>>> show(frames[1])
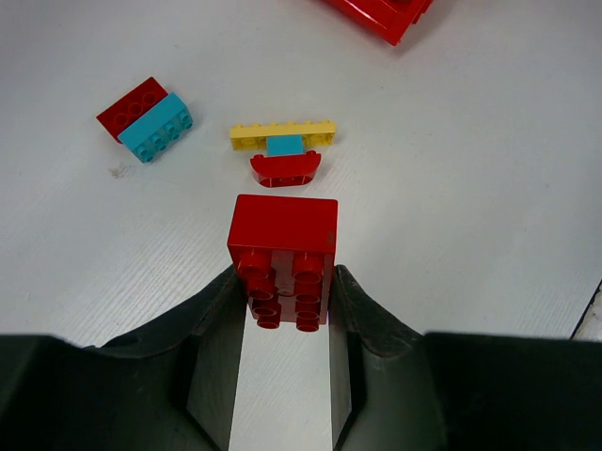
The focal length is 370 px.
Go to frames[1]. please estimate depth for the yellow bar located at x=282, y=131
327 millimetres.
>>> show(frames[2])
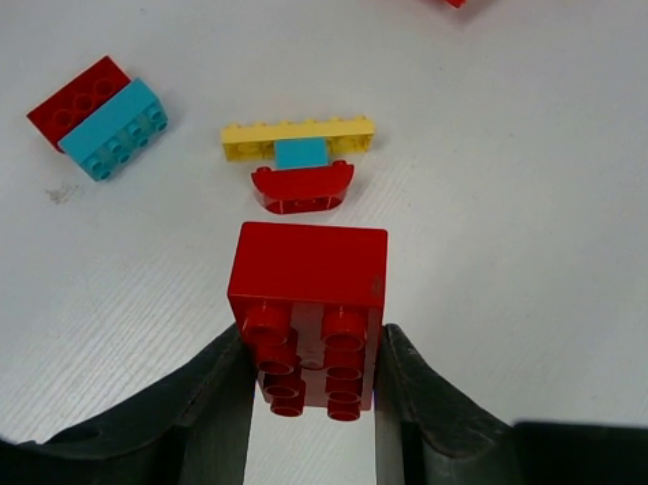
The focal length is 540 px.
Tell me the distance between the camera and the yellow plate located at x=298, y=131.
334 millimetres.
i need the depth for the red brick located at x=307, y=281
105 millimetres.
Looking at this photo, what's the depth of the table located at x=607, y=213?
369 millimetres.
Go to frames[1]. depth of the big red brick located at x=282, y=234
105 millimetres.
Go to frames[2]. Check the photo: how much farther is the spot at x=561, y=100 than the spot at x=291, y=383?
249 millimetres.
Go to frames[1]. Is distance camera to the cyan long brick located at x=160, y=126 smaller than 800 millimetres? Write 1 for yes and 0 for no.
1
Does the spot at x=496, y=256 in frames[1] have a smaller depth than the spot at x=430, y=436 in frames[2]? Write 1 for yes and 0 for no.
0
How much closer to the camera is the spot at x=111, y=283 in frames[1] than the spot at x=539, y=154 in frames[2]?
51 millimetres.
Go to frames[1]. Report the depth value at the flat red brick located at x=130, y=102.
333 millimetres.
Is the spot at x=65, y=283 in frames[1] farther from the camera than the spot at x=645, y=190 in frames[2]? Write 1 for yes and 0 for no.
0
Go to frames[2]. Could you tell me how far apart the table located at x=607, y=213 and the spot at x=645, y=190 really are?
35 millimetres.
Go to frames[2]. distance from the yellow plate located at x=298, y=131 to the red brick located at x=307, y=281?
242 millimetres.
